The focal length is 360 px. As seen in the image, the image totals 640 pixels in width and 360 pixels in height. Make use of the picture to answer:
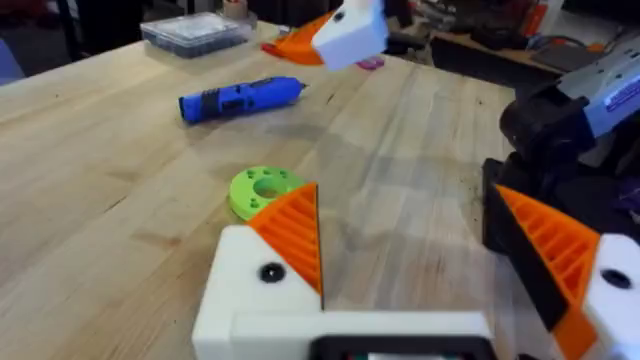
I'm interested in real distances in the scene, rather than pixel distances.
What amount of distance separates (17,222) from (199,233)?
0.17 meters

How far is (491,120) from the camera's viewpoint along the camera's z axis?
2.305ft

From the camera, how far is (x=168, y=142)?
484mm

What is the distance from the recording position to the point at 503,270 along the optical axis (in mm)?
392

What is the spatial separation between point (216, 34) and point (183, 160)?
405 mm

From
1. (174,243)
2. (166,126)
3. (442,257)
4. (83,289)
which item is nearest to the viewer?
(83,289)

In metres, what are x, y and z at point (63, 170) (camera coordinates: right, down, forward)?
(-0.287, -0.015, 0.412)

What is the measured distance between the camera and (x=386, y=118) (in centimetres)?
64.0

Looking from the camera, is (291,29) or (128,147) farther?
(291,29)

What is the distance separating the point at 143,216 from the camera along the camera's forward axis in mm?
376

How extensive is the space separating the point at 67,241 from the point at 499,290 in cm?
42.2

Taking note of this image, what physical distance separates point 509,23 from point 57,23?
3421mm

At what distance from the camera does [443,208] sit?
0.46m

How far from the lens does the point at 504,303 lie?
0.36 metres

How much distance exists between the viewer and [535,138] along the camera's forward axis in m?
0.36

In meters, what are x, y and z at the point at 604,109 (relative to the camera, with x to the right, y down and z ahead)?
(0.271, -0.070, 0.344)

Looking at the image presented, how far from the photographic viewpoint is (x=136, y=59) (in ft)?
2.21

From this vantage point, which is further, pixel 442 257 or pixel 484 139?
pixel 484 139

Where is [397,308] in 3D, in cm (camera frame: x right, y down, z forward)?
(7.4, 11.5, 33.4)

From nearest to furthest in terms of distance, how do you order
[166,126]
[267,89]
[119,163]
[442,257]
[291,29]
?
[442,257]
[119,163]
[166,126]
[267,89]
[291,29]

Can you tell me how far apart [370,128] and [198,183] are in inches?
11.78

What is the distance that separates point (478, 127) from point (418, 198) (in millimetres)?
284

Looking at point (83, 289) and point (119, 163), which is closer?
point (83, 289)
